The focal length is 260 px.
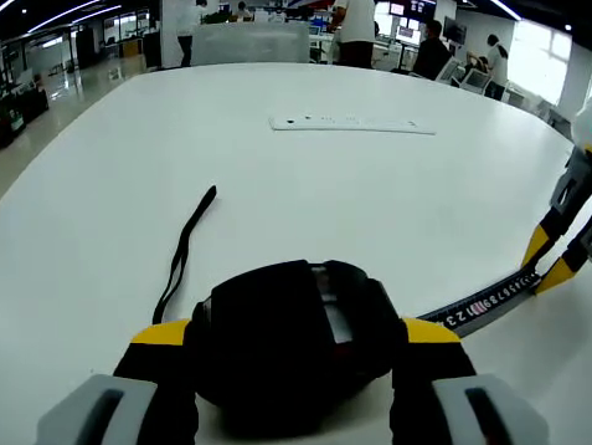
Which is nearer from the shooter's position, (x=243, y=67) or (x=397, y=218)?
(x=397, y=218)

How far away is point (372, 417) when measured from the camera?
0.11 metres

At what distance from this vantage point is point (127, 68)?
3.81 m

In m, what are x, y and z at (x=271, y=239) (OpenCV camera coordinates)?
(-0.020, 0.013, 0.207)

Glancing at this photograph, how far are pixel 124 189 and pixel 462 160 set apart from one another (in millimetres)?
464

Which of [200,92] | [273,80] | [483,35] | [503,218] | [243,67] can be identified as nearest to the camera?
[503,218]

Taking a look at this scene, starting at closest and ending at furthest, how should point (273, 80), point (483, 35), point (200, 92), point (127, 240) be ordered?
point (127, 240) < point (200, 92) < point (273, 80) < point (483, 35)

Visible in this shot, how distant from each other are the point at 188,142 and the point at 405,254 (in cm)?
29.3

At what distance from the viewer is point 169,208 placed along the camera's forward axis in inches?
8.83

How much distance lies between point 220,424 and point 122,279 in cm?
12.5

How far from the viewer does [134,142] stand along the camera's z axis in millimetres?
317

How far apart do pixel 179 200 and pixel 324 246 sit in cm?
14.2

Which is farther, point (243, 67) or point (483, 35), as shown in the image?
point (483, 35)

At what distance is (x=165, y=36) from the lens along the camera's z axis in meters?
3.86

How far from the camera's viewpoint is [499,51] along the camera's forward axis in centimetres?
269.7

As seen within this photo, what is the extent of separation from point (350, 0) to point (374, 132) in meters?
2.74

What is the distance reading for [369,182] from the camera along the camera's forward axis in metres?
0.28

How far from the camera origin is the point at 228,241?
0.20 metres

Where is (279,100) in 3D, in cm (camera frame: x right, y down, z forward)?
(-3.3, -23.4, 46.6)

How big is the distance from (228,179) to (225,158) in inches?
1.77

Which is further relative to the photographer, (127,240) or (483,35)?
(483,35)

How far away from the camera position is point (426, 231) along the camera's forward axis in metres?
0.22

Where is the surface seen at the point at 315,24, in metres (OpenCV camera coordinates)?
(0.387, -4.155, 4.384)
